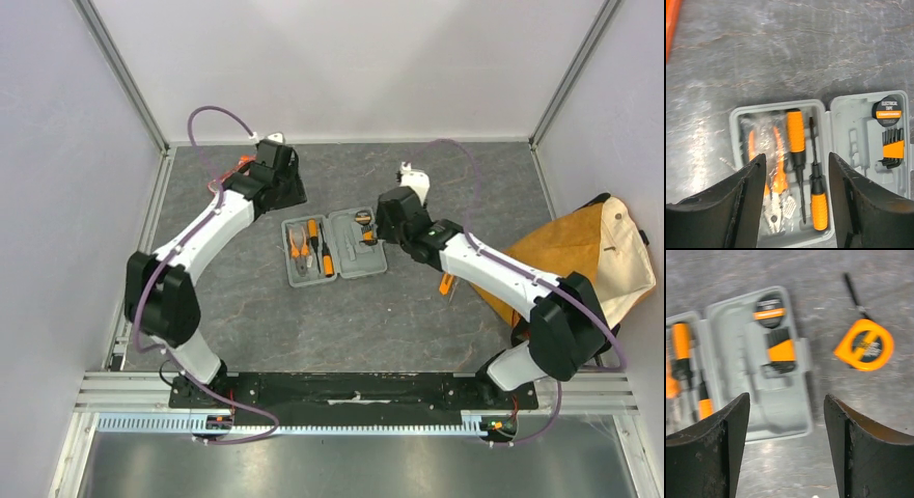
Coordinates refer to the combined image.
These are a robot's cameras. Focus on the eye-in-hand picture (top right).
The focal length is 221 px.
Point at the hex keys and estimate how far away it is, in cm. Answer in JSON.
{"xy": [892, 151], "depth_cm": 33.0}
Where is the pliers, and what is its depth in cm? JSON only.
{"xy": [774, 182], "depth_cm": 28.5}
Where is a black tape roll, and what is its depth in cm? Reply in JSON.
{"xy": [887, 110], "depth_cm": 31.8}
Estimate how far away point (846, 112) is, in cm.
31.8
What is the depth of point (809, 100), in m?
0.28
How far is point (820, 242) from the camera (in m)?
0.34
